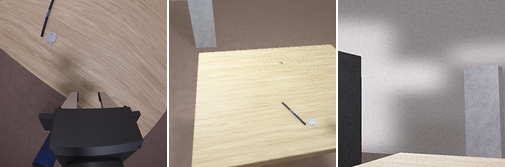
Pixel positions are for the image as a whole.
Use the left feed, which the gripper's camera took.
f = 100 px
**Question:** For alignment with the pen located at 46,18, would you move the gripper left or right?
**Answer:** left

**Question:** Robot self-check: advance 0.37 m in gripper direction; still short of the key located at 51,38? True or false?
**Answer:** false

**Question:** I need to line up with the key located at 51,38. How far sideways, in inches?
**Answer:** left: 3.4 in

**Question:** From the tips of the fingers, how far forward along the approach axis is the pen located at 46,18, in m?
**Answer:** 0.184 m

